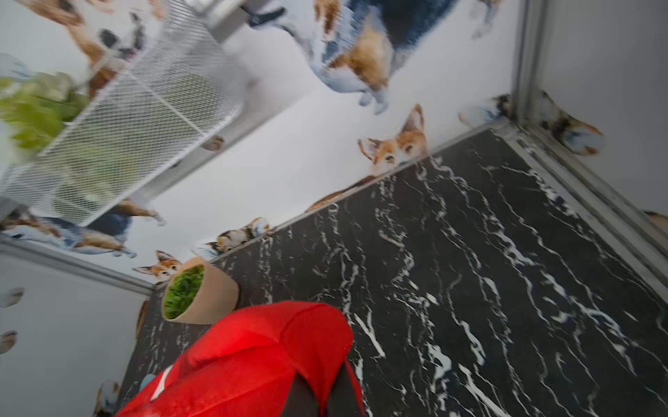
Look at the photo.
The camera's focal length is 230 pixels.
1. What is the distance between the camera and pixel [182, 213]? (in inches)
Approx. 24.8 in.
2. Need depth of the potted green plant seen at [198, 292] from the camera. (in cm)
Approx. 50.0 cm.
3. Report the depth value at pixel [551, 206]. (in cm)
Approx. 36.9 cm.
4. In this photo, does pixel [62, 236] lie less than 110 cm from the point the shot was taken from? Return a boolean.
True
